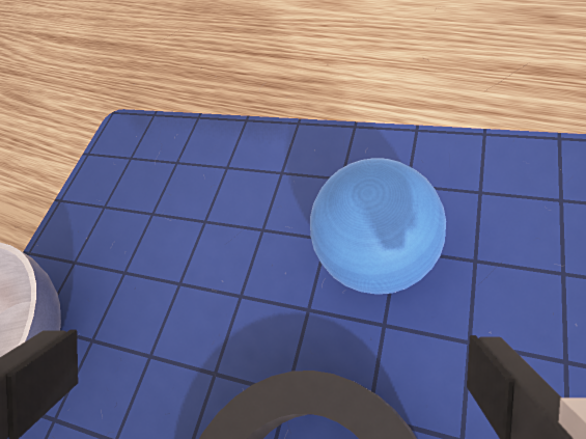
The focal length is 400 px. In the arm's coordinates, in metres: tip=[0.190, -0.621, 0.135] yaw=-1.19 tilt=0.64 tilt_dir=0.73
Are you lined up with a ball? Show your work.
Ball: pixel (378, 225)
Where the gripper would land if it went straight down: (339, 383)
Gap right in the picture ≈ 0.024 m
Gap up in the picture ≈ 0.056 m
Picture right, in the arm's axes = (cos(yaw), sin(yaw)) = (cos(-1.19), sin(-1.19)) = (0.372, -0.928)
Picture up, in the arm's axes = (-sin(yaw), cos(yaw)) = (0.928, 0.372)
Move = gap right × picture right + gap up × picture up = 0.024 × (0.372, -0.928) + 0.056 × (0.928, 0.372) = (0.061, -0.001) m
New position = tip + move = (0.190, -0.621) + (0.061, -0.001) = (0.251, -0.622) m
Length of the move = √(0.061² + (-0.001)²) = 0.061 m
Lined up (within 0.02 m)? 0.061 ≥ 0.02, so no
